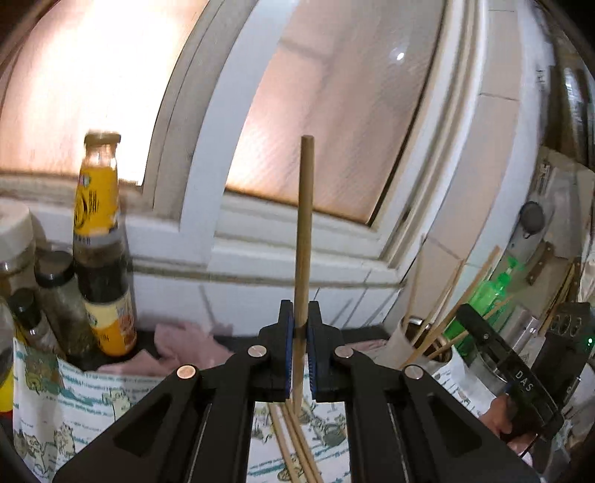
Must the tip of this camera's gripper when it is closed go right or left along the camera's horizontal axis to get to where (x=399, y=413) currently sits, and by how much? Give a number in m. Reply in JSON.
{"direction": "right", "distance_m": 0.034}

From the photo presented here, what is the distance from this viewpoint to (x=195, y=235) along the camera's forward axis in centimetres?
21.9

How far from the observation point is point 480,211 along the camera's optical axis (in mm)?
289

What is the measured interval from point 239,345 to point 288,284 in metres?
0.109

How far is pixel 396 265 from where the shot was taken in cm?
41.6

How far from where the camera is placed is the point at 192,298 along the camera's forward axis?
24.7cm

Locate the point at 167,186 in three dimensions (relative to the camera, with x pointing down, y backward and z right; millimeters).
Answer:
(-63, -202, -132)

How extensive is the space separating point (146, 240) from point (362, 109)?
351mm

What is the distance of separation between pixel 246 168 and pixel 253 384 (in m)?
0.281

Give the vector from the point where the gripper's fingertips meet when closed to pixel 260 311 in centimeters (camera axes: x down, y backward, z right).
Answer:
(5.2, -16.6, -4.6)

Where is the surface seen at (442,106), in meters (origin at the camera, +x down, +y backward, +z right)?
(-0.276, -0.312, 0.286)

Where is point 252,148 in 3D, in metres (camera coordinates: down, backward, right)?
(-0.134, -0.283, -0.058)

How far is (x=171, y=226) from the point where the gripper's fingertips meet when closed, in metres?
0.162

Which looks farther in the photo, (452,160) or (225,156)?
(452,160)

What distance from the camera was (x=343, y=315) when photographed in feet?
1.222

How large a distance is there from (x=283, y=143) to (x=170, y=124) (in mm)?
162

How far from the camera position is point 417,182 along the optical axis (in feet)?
1.251

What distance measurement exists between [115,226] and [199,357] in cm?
16.7

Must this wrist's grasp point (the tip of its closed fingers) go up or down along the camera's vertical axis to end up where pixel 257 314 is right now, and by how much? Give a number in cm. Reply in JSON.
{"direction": "down", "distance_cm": 5.5}

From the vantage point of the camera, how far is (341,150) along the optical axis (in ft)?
1.084

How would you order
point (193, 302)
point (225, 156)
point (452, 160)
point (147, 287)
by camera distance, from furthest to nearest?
point (452, 160) > point (193, 302) > point (147, 287) > point (225, 156)

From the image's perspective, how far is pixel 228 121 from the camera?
0.174m

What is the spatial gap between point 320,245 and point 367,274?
92 mm

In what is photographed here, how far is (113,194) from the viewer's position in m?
0.125

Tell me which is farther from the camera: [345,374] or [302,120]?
[302,120]

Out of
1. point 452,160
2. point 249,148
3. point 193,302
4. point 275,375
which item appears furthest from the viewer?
point 452,160

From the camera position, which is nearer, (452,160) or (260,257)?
(260,257)
